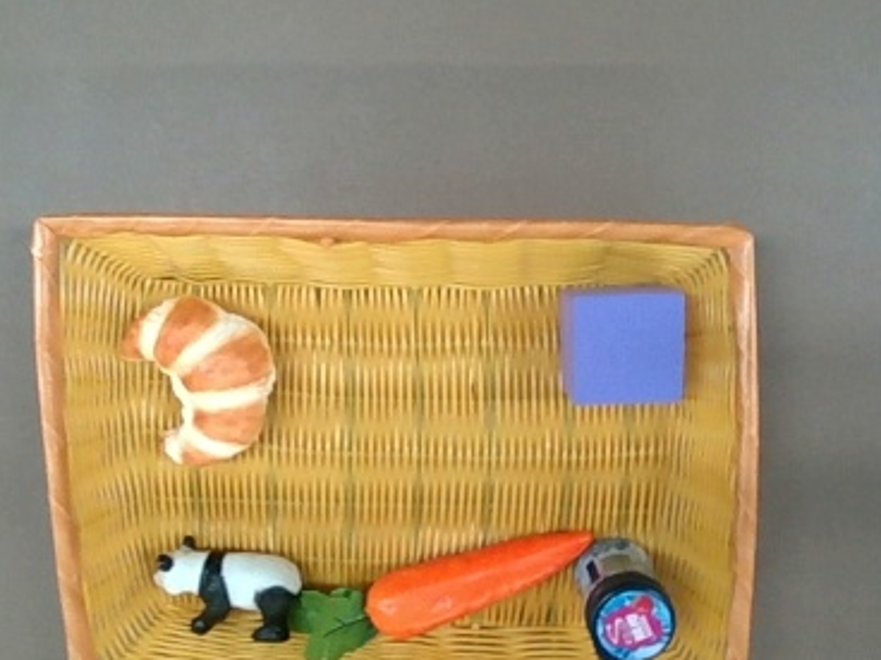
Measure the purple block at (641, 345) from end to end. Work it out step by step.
Real size ≈ 6.5 cm
Endpoints: (564, 348), (684, 344)
Size in the image = √((684 - 564)² + (348 - 344)²) = 120 px
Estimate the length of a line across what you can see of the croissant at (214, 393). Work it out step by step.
Real size ≈ 9.6 cm
Endpoints: (174, 300), (240, 451)
Size in the image = √((240 - 174)² + (451 - 300)²) = 165 px
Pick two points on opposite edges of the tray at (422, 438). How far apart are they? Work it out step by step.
Real size ≈ 39.7 cm
Endpoints: (45, 461), (754, 471)
Size in the image = √((754 - 45)² + (471 - 461)²) = 709 px
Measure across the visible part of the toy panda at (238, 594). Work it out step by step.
Real size ≈ 8.6 cm
Endpoints: (153, 577), (290, 605)
Size in the image = √((290 - 153)² + (605 - 577)²) = 140 px
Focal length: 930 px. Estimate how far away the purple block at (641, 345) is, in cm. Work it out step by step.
Distance from the camera = focal length · real size / size in the image = 930 · 6.5 / 120 = 50.4 cm
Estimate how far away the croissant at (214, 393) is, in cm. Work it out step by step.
Distance from the camera = focal length · real size / size in the image = 930 · 9.6 / 165 = 54.1 cm
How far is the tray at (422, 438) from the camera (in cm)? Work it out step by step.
Distance from the camera = focal length · real size / size in the image = 930 · 39.7 / 709 = 52.1 cm
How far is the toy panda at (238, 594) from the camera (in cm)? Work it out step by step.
Distance from the camera = focal length · real size / size in the image = 930 · 8.6 / 140 = 57.1 cm
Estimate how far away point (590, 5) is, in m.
0.544
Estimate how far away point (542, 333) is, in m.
0.568
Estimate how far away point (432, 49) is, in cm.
54.9
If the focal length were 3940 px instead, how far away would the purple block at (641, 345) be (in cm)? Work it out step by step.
Distance from the camera = focal length · real size / size in the image = 3940 · 6.5 / 120 = 213.4 cm
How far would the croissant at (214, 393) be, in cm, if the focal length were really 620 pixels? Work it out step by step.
Distance from the camera = focal length · real size / size in the image = 620 · 9.6 / 165 = 36.1 cm
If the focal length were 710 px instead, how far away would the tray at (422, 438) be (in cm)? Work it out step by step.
Distance from the camera = focal length · real size / size in the image = 710 · 39.7 / 709 = 39.8 cm
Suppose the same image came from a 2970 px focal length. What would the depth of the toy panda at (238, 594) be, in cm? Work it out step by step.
Distance from the camera = focal length · real size / size in the image = 2970 · 8.6 / 140 = 182.4 cm
